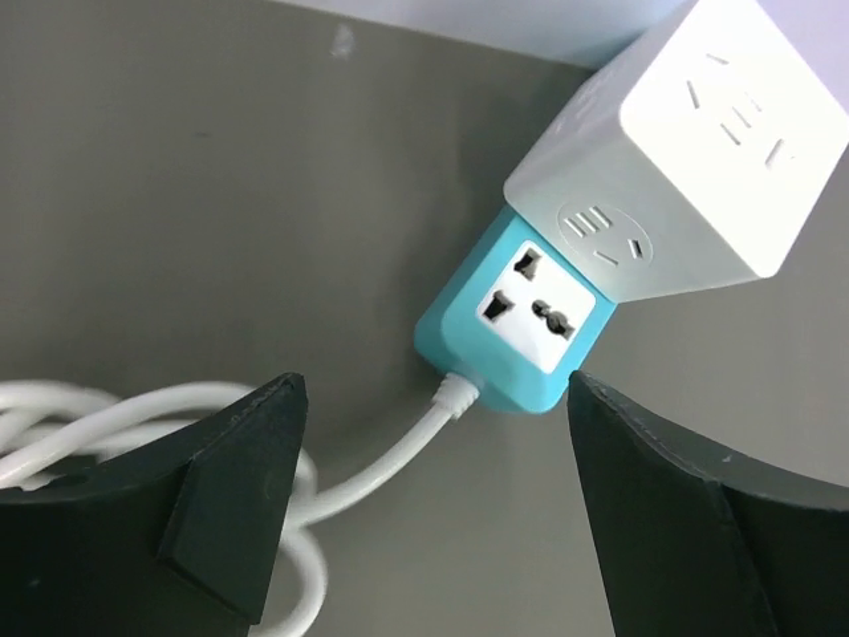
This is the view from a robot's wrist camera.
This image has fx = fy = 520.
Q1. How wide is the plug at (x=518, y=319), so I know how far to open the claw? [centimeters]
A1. The plug at (x=518, y=319) measures 5.3 cm across.

